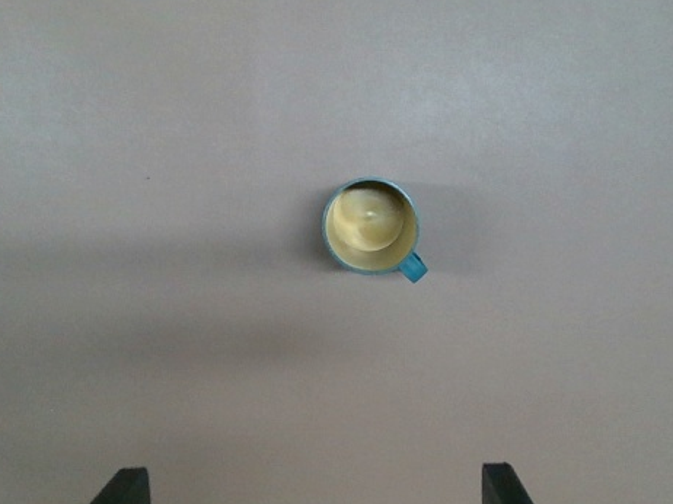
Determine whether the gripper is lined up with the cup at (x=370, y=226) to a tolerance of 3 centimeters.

No.

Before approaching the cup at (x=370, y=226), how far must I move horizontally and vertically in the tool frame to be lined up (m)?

0.030 right, 0.052 up

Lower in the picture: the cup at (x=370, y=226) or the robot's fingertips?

The robot's fingertips.

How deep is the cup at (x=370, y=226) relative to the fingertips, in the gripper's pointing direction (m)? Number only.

0.418

